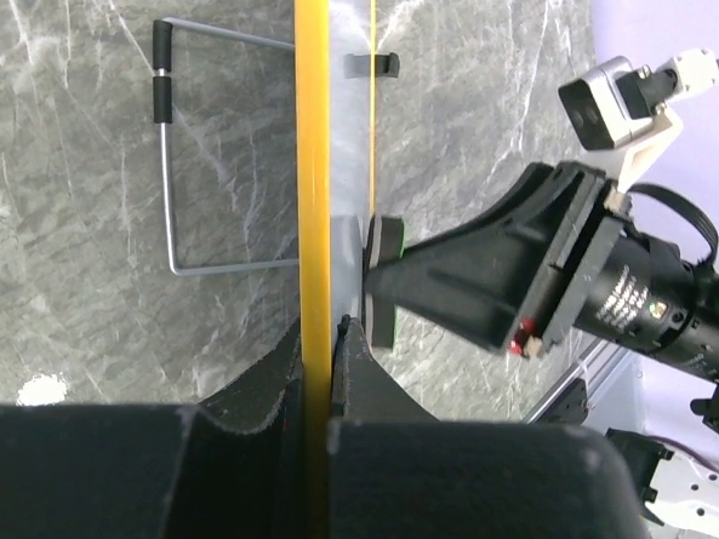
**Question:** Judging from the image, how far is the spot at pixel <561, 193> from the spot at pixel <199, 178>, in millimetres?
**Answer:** 214 millimetres.

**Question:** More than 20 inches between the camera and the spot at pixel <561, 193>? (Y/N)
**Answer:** N.

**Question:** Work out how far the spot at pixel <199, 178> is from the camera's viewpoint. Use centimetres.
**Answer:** 30.3 centimetres.

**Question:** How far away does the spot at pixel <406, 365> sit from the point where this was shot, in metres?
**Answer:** 0.448 metres.

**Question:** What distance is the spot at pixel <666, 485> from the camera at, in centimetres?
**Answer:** 50.0 centimetres.

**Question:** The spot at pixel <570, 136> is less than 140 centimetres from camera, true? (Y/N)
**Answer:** Y.

